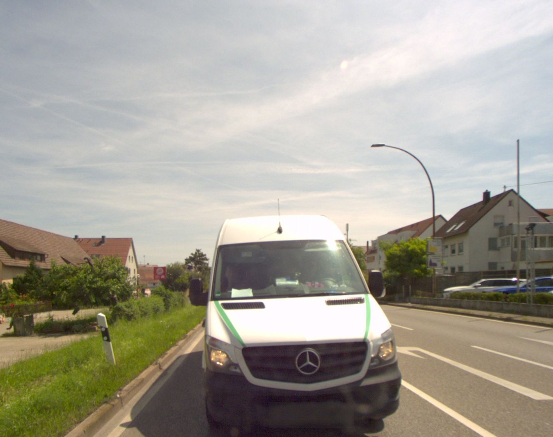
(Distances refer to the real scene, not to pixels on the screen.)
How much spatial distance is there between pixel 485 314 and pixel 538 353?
8304 millimetres

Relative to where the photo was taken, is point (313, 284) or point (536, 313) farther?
point (536, 313)

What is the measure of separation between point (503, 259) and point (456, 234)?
18.5ft

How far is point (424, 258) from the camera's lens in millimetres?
24697

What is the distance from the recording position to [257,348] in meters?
2.92

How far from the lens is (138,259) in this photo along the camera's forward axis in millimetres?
73699

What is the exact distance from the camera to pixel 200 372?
296cm

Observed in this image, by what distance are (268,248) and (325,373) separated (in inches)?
77.5

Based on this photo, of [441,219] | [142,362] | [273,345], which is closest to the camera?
[273,345]

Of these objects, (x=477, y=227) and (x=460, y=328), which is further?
(x=477, y=227)

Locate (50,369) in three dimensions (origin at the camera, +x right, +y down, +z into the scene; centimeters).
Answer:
(-504, 329, 689)

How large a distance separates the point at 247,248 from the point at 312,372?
204cm

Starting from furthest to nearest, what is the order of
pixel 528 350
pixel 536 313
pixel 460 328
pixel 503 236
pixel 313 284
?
1. pixel 503 236
2. pixel 536 313
3. pixel 460 328
4. pixel 528 350
5. pixel 313 284

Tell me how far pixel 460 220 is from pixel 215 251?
5151 cm

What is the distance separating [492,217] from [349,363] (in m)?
47.0

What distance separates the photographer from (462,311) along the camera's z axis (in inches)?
676

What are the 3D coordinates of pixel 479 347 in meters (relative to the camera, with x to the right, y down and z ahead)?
(4.88, 3.16, 8.57)

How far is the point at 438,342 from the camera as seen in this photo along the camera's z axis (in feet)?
30.1

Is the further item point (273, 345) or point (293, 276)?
point (293, 276)

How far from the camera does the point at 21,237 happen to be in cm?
4046

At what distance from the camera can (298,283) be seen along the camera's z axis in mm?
5215

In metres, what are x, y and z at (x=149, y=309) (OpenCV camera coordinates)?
(-6.76, 4.75, 17.49)

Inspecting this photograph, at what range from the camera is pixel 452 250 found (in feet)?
155
